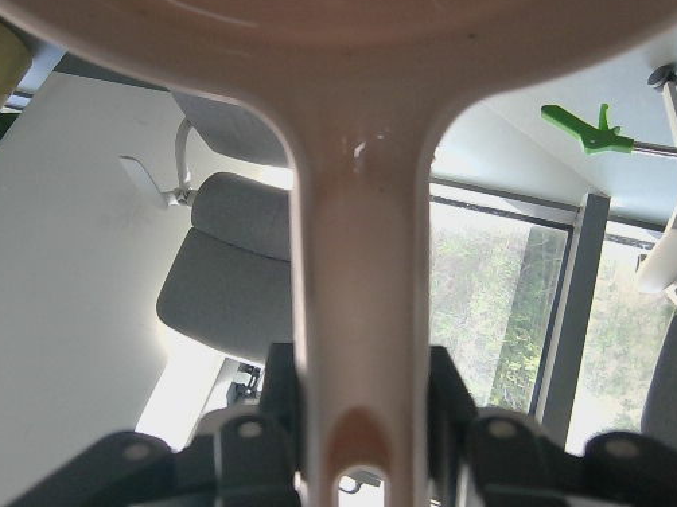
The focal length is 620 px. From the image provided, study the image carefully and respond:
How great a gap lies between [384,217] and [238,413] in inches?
1.86

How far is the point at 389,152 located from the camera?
126 millimetres

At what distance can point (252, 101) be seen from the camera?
13.1 centimetres

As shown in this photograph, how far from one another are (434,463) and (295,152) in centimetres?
7.0

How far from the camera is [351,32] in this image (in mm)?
147

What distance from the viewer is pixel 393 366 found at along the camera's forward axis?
126 mm

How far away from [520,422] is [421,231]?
0.134ft

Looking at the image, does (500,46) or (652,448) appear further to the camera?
(500,46)

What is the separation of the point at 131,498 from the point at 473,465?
0.052m

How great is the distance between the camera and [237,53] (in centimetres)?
14.0

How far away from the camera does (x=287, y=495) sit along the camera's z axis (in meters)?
0.085

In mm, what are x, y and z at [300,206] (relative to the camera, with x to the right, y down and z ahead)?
(-8, -10, 129)

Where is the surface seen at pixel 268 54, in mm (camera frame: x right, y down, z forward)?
(-16, -46, 141)

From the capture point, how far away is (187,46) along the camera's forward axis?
138 millimetres

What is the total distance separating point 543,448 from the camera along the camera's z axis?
10.4 cm

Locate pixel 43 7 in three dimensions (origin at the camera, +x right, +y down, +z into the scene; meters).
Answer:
(-0.061, -0.051, 0.126)

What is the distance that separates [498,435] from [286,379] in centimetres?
4.4

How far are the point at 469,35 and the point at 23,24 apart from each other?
0.319 ft

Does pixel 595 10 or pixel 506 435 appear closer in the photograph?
pixel 506 435

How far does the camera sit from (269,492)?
8.5 cm

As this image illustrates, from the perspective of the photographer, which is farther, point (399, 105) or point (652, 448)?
point (399, 105)
